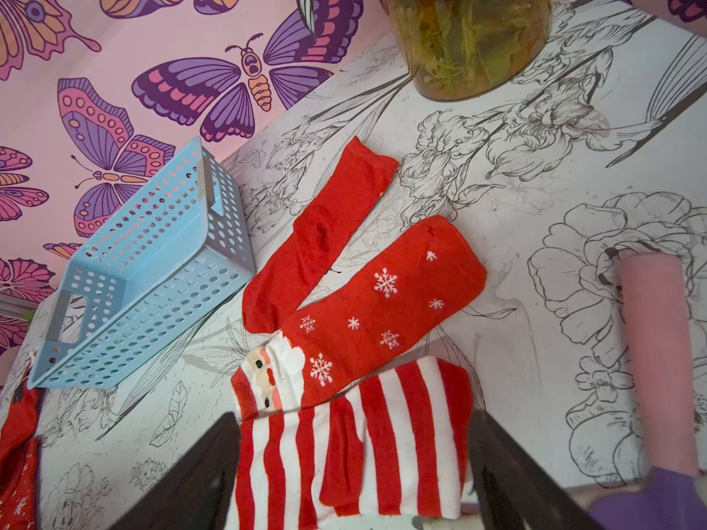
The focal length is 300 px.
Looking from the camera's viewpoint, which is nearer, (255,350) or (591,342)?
(591,342)

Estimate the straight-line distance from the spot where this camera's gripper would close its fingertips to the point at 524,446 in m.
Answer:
0.14

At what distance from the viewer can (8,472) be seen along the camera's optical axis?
42.4 centimetres

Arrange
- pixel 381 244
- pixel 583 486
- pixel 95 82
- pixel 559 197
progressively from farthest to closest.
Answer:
pixel 95 82 → pixel 381 244 → pixel 559 197 → pixel 583 486

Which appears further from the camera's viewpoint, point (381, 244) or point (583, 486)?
point (381, 244)

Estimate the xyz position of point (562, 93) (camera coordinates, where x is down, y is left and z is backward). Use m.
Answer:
(-0.140, -0.182, -0.259)

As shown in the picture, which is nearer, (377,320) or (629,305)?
(629,305)

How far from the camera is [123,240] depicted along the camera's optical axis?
47.4cm

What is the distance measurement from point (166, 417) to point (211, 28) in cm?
48.7

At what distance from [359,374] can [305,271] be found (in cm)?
11.7

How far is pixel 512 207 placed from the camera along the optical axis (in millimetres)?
241

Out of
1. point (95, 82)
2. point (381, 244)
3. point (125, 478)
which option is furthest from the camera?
point (95, 82)

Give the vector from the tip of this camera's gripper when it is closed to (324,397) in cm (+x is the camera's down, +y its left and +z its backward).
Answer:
(5.2, 2.5, -15.1)

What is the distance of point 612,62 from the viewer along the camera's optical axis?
0.25 meters

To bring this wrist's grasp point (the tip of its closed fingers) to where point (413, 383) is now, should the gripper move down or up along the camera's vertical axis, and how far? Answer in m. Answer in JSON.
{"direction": "down", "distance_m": 0.026}

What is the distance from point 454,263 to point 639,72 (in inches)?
7.97

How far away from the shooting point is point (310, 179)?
386 mm

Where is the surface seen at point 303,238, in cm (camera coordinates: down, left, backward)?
(-2.8, 5.5, -32.8)

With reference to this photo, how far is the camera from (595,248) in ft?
0.66

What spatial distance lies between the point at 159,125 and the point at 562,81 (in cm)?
57.8

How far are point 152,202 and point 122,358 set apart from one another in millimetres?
214

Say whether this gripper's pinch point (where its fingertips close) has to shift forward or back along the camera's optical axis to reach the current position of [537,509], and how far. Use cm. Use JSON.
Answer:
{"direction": "back", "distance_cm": 3.3}

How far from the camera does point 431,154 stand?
30.4 cm

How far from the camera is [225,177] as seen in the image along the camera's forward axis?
0.43 metres

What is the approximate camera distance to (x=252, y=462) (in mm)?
250

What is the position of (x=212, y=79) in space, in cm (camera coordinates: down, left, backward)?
(-27.8, 22.6, -47.2)

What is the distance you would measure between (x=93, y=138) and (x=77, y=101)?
0.189 ft
